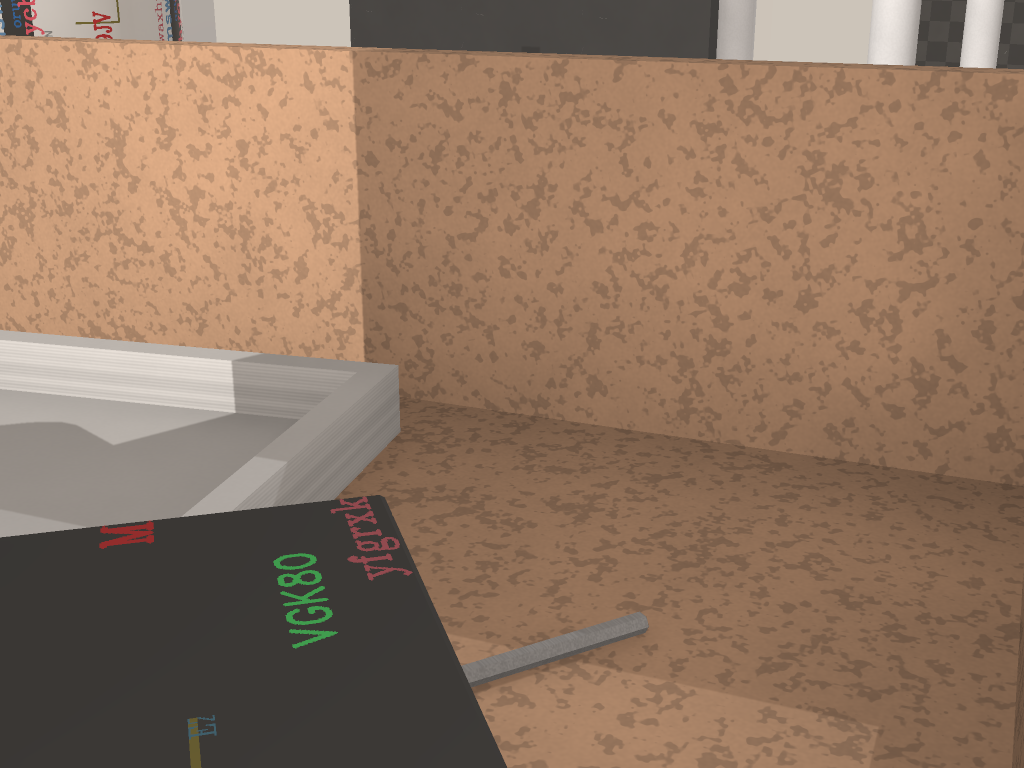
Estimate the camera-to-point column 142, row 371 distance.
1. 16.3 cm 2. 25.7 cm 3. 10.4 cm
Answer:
2
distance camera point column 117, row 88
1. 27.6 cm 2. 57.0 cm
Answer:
1
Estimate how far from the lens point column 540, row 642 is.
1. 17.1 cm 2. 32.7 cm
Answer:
1
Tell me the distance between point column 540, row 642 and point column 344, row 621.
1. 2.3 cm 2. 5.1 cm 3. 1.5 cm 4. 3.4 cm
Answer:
2
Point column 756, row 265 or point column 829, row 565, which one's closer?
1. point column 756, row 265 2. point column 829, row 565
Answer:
2
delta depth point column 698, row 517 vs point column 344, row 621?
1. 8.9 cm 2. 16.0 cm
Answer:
1
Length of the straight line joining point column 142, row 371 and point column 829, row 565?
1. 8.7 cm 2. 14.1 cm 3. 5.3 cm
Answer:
2
